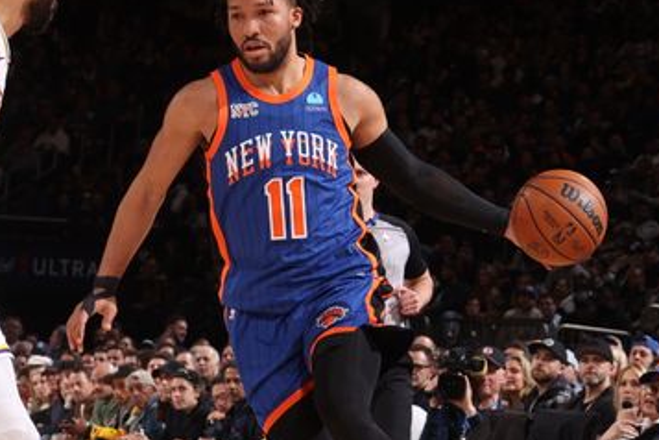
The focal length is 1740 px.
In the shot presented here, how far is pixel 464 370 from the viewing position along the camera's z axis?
9830mm

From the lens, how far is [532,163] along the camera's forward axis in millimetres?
20584

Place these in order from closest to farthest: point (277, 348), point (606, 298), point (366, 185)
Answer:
point (277, 348) < point (366, 185) < point (606, 298)

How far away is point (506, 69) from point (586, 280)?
7355 mm

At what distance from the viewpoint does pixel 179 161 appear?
5.16m

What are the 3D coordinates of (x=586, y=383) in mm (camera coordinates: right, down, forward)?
(1364, 868, 9229)

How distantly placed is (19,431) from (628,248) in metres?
13.7

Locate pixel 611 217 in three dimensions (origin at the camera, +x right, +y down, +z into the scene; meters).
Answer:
(3.01, -0.03, 18.60)

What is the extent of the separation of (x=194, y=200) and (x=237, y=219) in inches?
694

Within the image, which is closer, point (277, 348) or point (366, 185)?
point (277, 348)

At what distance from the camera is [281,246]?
16.4ft

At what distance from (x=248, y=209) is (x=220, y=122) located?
280mm

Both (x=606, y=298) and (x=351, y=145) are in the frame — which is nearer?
(x=351, y=145)

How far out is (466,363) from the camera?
9.95m

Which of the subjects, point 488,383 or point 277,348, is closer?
point 277,348

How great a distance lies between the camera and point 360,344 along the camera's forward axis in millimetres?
4929

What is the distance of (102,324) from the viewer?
5.28 meters

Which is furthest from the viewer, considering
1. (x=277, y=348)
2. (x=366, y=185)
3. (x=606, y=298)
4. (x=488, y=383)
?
(x=606, y=298)

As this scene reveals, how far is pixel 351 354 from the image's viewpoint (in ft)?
16.0

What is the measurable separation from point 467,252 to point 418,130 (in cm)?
486

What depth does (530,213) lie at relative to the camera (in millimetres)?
5167

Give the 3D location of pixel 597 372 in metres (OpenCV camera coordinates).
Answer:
(1.41, 0.80, 9.14)

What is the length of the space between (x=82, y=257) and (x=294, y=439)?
17.1 metres
